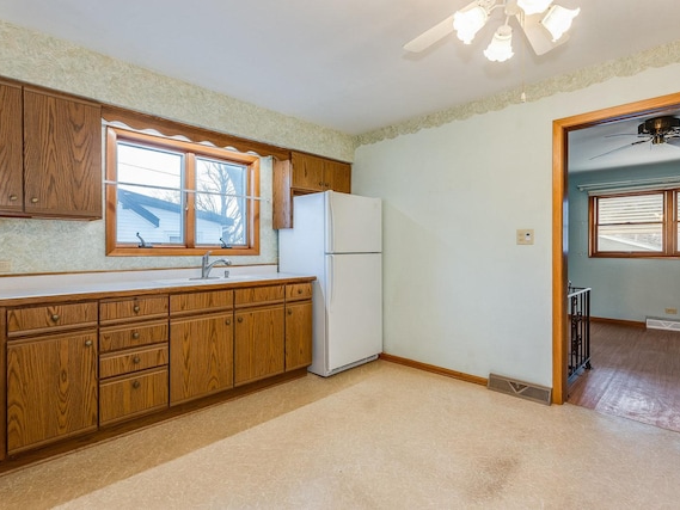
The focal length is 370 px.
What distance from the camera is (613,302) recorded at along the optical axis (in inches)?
215

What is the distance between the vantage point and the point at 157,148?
9.76 ft

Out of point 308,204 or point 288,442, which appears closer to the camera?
point 288,442

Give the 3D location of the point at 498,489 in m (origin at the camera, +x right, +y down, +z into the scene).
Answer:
(0.76, 1.12, 1.73)

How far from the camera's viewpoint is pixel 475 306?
3083mm

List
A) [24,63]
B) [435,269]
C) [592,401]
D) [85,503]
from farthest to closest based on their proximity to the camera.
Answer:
1. [435,269]
2. [592,401]
3. [24,63]
4. [85,503]

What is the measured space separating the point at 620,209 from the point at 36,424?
7.06 metres

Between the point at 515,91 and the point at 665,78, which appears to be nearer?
the point at 665,78

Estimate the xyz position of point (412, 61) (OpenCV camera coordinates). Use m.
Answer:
(0.48, -1.28, 2.41)

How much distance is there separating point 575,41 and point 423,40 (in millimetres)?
1223

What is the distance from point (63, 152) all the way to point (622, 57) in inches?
140

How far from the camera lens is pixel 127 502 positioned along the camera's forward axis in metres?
1.69

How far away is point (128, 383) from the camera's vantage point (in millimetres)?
2263

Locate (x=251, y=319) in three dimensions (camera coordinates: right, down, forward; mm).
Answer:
(-679, 498, 2862)

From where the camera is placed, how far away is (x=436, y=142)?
10.9 feet

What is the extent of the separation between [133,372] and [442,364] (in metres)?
2.43

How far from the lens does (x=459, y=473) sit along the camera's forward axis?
72.9 inches

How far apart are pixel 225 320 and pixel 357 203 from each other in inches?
61.9

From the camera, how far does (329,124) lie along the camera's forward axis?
3.67 m

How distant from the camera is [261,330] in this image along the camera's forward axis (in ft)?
9.59

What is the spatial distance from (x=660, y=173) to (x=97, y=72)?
21.8ft

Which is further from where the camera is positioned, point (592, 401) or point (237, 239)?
point (237, 239)

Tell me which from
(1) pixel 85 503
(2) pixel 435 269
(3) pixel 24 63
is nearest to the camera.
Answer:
(1) pixel 85 503
